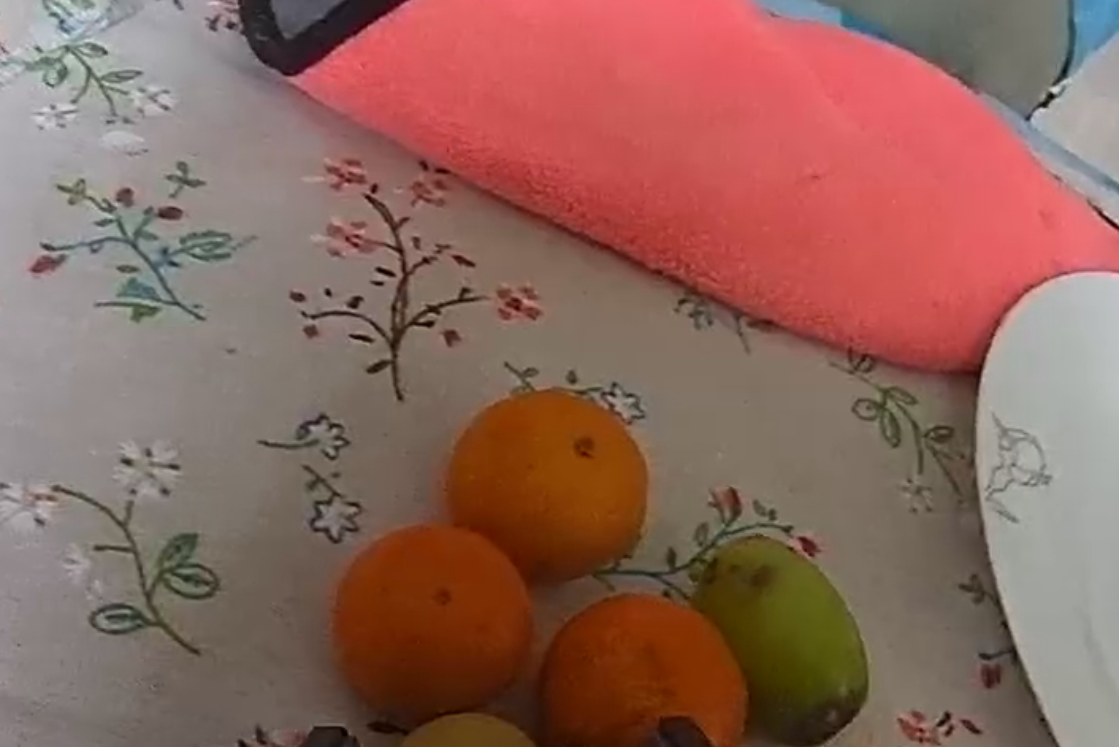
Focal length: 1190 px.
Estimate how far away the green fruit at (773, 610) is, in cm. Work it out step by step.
True size ≈ 3.7 cm
Opposite edges: (742, 539), (830, 737)
Size in the image = sqrt((830 - 742)^2 + (737 - 539)^2) = 217 px
Distance from the camera = focal length * true size / size in the image = 1190 * 3.7 / 217 = 20.3 cm
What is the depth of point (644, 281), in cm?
25.8
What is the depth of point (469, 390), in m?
0.22
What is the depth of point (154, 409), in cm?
19.9
